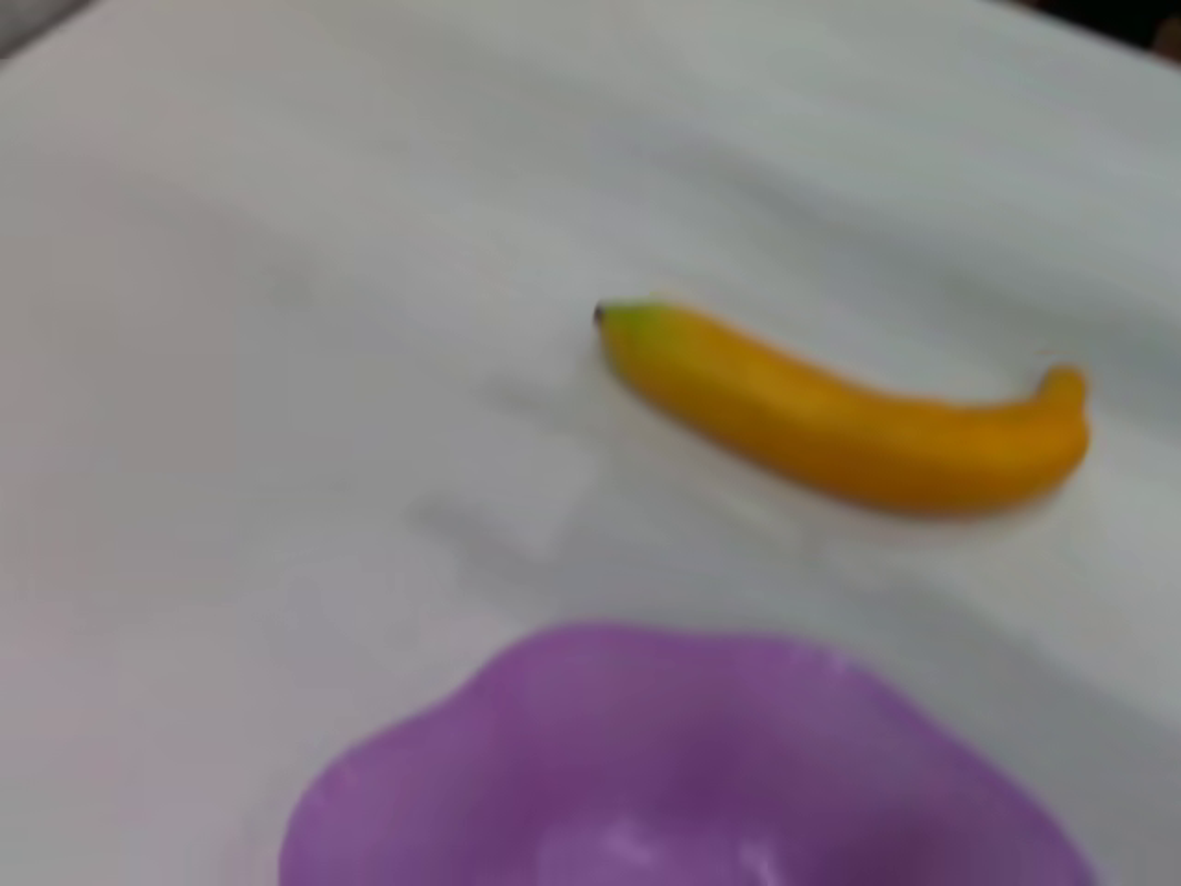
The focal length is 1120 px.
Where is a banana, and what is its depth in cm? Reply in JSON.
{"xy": [849, 416], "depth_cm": 38.3}
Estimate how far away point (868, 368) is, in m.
0.444
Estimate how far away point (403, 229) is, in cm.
46.4
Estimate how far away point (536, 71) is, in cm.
53.6
